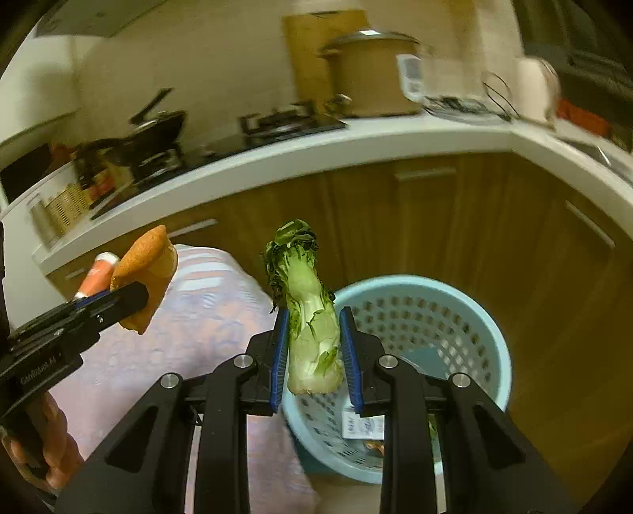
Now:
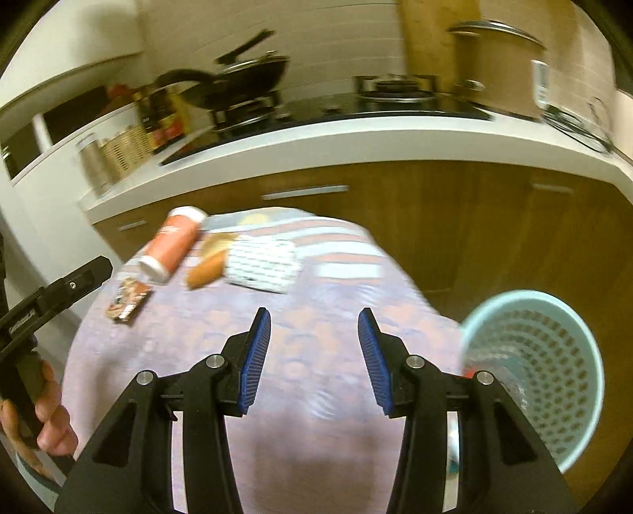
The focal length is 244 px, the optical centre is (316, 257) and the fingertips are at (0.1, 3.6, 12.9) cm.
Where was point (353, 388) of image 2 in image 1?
[188, 366]
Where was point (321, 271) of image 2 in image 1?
[181, 287]
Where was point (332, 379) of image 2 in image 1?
[175, 361]
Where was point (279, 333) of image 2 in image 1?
[151, 334]
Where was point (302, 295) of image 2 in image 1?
[167, 306]
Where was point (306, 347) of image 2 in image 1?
[164, 341]
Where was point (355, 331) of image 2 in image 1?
[195, 327]
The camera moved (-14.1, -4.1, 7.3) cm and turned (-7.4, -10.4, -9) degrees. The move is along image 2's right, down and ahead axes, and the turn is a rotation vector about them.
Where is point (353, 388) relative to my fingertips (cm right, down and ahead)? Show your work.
Match in image 1: (188, 366)
Lens distortion: too large to triangulate
Estimated depth ≈ 17.8 cm
Right of the camera ≈ 3.1 cm
Down from the camera ≈ 10.7 cm
From the fingertips = (right, down, depth) - fingertips = (3.1, 10.7, 17.8) - (0.1, 3.6, 12.9) = (3.0, 7.1, 4.9) cm
Would the fingertips close on that exact spot? no
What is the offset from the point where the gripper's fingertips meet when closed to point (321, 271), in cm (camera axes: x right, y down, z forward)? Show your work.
Match in image 1: (181, 287)
Lens distortion: too large to triangulate
Estimated depth ≈ 26.7 cm
Right of the camera = (x - centre x) × depth / focal length = (321 - 316) × 26.7 / 244 = 0.5 cm
Down from the camera = (y - centre y) × depth / focal length = (271 - 257) × 26.7 / 244 = 1.5 cm
From the fingertips = (right, down, depth) - fingertips = (0.5, 1.5, 26.7) - (0.1, 3.6, 12.9) = (0.4, -2.1, 13.8) cm
Would the fingertips close on that exact spot? no
